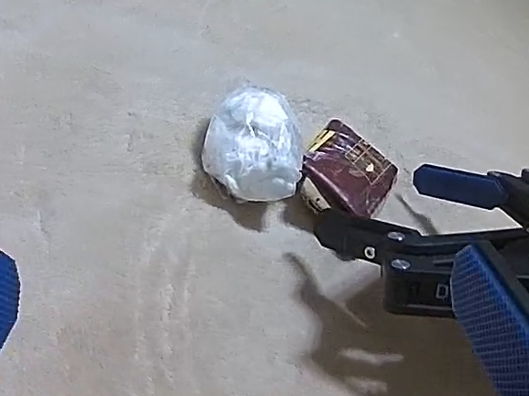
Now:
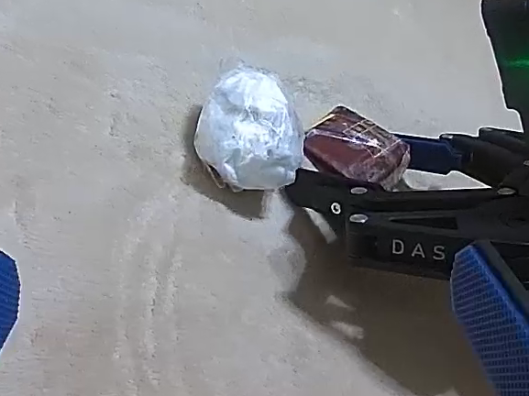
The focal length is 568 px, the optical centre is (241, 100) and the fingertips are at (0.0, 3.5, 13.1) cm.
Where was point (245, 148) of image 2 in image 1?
[246, 161]
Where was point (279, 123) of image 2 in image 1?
[277, 136]
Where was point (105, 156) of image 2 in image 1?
[122, 170]
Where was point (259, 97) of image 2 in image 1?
[260, 113]
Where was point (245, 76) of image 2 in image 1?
[248, 95]
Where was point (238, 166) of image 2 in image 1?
[239, 177]
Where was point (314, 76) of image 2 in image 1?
[317, 97]
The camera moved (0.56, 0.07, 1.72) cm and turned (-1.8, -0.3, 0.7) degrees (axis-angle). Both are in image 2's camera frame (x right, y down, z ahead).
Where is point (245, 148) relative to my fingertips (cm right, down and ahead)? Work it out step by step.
Match in image 1: (246, 161)
Lens distortion: small
Corrected for the turn = (246, 161) rotated by (1.8, 0.3, -0.7) degrees = (250, 143)
Disparity in x = 250 - 245 = 5 px, too small to triangulate
Depth by eye ≈ 24.4 cm
Right of the camera = (x - centre x) × depth / focal length = (245 - 241) × 24.4 / 568 = 0.2 cm
Down from the camera = (y - centre y) × depth / focal length = (148 - 100) × 24.4 / 568 = 2.1 cm
From the fingertips = (right, down, depth) - fingertips = (0.2, 2.1, 24.4) - (0.0, 3.5, 13.1) = (0.2, -1.4, 11.3) cm
Would closing now pinch that exact spot? no
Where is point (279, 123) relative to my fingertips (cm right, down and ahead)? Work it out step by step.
Match in image 1: (277, 136)
Lens distortion: small
Corrected for the turn = (277, 136) rotated by (1.8, 0.3, -0.7) degrees = (280, 118)
Disparity in y = 118 - 123 = -5 px, too small to triangulate
Depth by eye ≈ 24.9 cm
Right of the camera = (x - centre x) × depth / focal length = (279 - 241) × 24.9 / 568 = 1.7 cm
Down from the camera = (y - centre y) × depth / focal length = (123 - 100) × 24.9 / 568 = 1.0 cm
From the fingertips = (right, down, depth) - fingertips = (1.7, 1.0, 24.9) - (0.0, 3.5, 13.1) = (1.7, -2.5, 11.8) cm
Would closing now pinch that exact spot? no
